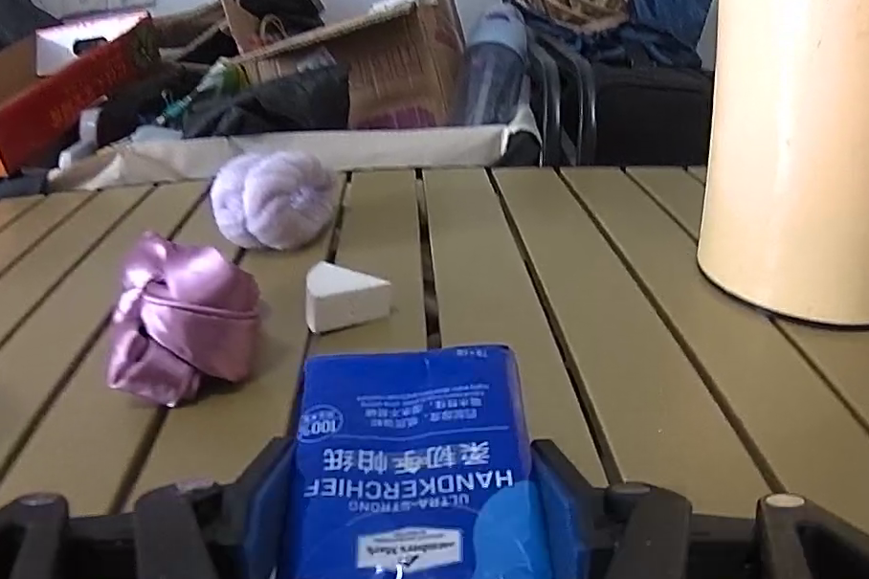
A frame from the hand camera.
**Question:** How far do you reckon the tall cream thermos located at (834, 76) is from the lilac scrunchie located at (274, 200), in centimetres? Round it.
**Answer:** Looks like 32 cm.

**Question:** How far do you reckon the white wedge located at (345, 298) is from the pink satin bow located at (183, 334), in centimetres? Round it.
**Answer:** Looks like 9 cm.

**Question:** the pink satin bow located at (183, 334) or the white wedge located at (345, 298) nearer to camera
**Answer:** I'd say the pink satin bow.

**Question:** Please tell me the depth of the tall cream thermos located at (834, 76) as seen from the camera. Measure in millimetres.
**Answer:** Estimated at 286 mm.

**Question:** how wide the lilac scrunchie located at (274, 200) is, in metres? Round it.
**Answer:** I'd say 0.06 m.

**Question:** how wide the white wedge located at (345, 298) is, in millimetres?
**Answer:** 31 mm

